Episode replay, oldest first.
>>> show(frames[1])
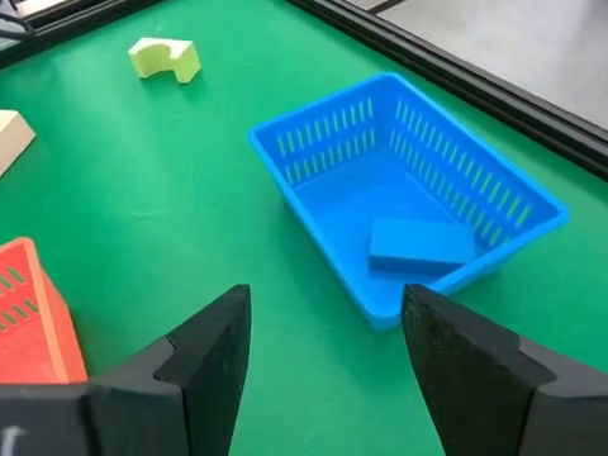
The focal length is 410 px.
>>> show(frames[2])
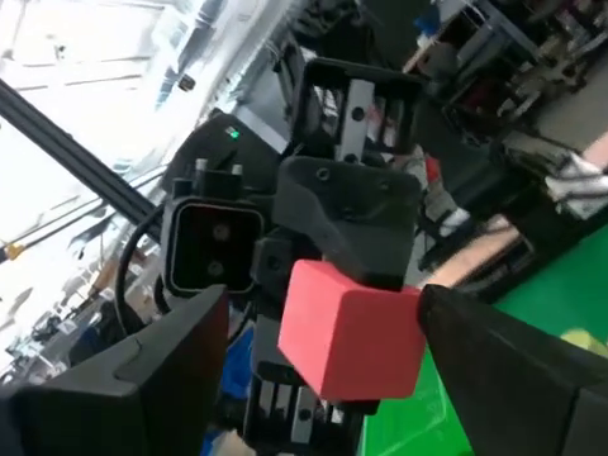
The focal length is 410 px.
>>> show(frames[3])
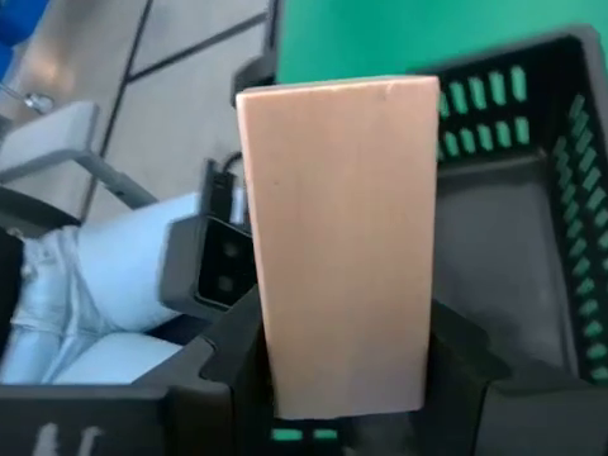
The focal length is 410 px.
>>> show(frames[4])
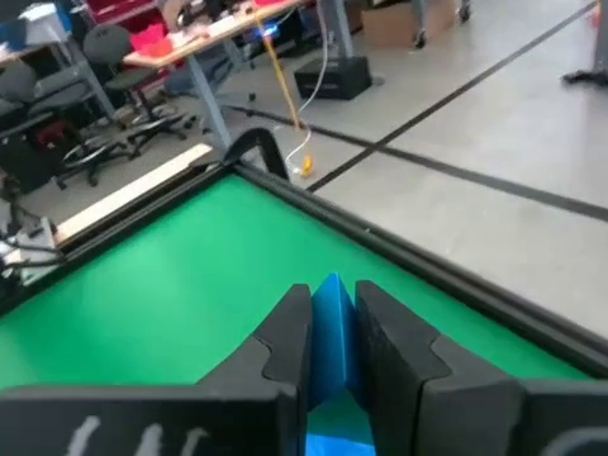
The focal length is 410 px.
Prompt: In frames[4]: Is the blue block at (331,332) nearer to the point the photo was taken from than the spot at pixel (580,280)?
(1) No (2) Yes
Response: (2)

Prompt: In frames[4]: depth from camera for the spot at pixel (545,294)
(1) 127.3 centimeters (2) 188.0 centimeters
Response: (1)

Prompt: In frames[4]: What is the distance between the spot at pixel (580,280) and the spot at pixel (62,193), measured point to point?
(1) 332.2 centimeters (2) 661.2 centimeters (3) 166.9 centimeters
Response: (1)

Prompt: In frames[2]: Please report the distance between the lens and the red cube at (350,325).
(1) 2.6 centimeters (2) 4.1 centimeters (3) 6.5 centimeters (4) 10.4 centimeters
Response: (4)

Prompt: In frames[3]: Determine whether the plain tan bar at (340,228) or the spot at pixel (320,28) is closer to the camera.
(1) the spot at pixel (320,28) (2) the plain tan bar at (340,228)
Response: (2)

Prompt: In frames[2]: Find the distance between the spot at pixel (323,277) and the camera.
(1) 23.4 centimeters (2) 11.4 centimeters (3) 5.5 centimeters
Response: (2)

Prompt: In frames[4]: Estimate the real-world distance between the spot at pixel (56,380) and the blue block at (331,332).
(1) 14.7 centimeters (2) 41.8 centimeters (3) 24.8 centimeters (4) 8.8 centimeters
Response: (2)

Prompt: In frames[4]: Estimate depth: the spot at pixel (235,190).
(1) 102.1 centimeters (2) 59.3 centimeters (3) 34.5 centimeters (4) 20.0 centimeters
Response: (2)

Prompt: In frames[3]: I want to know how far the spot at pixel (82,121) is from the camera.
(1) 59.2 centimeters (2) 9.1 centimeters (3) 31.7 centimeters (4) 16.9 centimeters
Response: (1)

